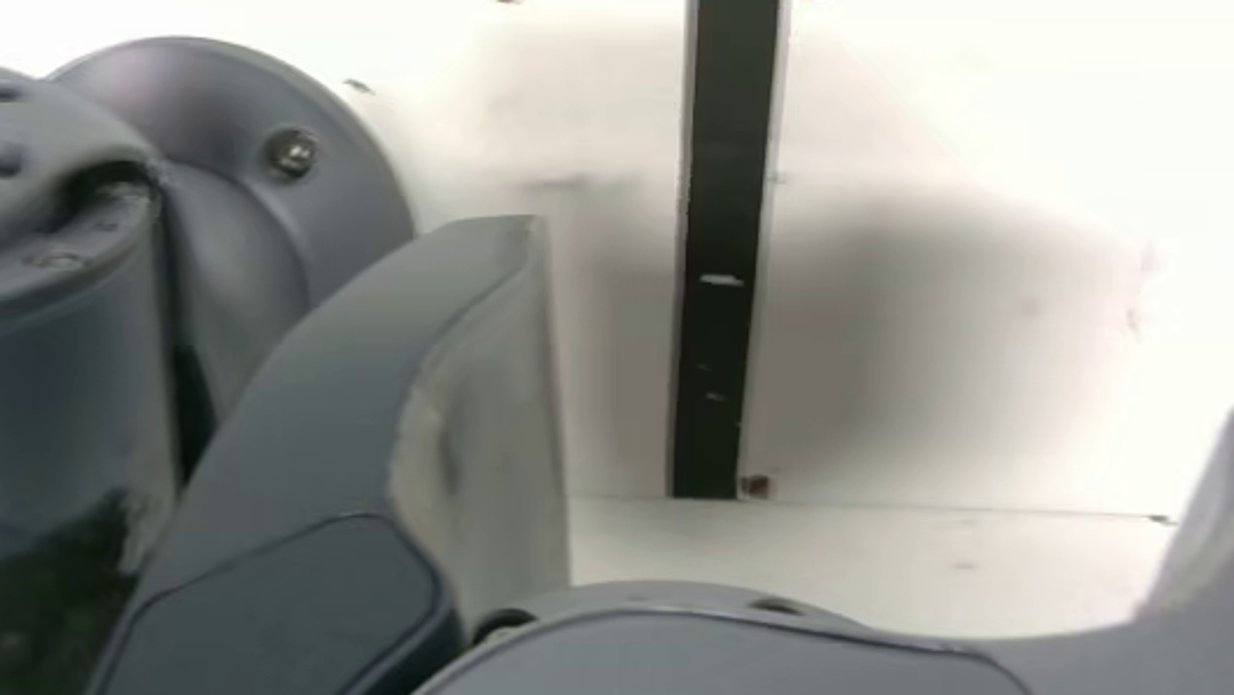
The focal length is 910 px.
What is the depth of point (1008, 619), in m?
0.270
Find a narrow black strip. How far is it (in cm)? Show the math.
Position in the image: (733, 218)
Opposite edges: (679, 208), (763, 214)
Size in the image = √((763 - 679)² + (214 - 208)²) = 84 px
Real size ≈ 2.0 cm
Depth = focal length · real size / size in the image = 910 · 2.0 / 84 = 21.7 cm
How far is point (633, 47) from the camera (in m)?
0.201
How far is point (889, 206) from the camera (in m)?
0.214
